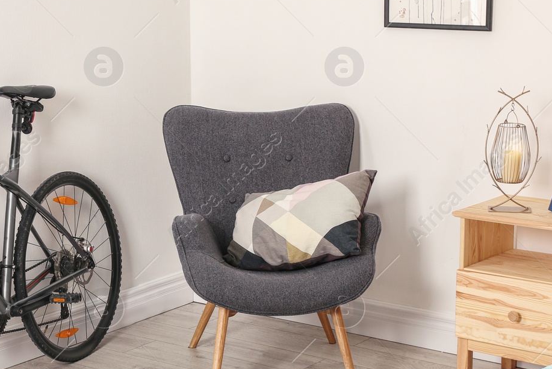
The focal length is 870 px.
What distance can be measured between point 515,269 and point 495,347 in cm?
26

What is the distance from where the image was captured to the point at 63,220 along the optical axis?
330 centimetres

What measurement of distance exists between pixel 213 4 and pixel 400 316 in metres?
1.55

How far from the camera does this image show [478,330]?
2904 mm

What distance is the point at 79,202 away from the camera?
336cm

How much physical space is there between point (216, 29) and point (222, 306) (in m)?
1.45

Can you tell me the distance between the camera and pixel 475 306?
2898 mm

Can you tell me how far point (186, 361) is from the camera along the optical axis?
3235mm

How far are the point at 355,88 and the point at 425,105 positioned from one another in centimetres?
30

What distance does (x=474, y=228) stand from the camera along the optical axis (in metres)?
2.96

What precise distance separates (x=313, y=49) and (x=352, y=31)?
7.5 inches

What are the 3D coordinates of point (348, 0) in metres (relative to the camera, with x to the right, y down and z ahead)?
(0.28, -0.72, 3.43)

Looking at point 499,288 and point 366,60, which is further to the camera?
point 366,60

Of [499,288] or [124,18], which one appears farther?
[124,18]

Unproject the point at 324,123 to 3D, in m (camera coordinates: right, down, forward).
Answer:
(0.19, -0.23, 3.33)

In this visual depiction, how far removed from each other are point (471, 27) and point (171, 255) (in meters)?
1.65

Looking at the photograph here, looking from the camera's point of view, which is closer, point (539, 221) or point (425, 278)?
point (539, 221)

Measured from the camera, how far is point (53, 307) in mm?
3260

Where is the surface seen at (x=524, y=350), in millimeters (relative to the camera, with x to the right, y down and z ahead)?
(790, 526, 2808)

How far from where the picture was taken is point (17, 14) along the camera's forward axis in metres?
3.08

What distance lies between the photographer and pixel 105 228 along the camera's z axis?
352 cm
